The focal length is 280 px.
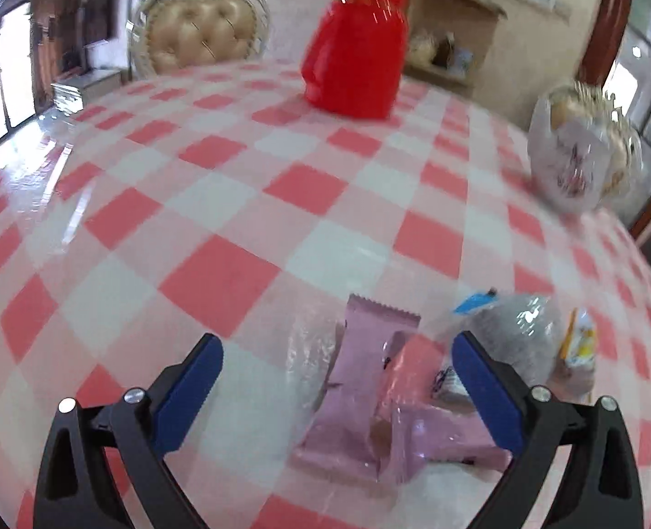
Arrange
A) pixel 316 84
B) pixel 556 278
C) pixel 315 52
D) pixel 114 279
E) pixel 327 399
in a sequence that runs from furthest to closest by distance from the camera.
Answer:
pixel 316 84 > pixel 315 52 > pixel 556 278 > pixel 114 279 > pixel 327 399

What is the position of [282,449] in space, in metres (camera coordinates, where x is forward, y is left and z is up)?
(0.108, 0.021, -0.085)

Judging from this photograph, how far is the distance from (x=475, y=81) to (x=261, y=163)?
1.197 m

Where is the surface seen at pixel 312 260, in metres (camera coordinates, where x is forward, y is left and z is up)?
(0.183, 0.009, 0.003)

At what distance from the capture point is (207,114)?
0.309 meters

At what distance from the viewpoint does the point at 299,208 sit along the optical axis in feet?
0.700

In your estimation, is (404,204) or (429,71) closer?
(404,204)

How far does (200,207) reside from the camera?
0.650 feet

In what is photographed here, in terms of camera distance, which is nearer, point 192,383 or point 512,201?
point 192,383

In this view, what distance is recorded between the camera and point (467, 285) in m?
0.190

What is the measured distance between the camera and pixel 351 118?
352 millimetres

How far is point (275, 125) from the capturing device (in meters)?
0.304

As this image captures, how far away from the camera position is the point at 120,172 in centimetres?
21.2

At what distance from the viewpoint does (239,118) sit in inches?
12.14

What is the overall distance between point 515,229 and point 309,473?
294 mm

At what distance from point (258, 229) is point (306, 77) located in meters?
0.239

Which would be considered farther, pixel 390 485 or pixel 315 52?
pixel 315 52

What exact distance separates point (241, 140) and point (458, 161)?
0.273 meters

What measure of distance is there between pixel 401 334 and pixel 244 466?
98mm

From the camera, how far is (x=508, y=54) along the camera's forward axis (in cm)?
74.8

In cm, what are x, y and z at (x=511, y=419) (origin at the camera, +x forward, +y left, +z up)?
(6.0, -5.4, -4.6)

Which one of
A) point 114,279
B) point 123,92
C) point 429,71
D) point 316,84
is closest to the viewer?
point 114,279

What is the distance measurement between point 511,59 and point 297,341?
135.7 cm
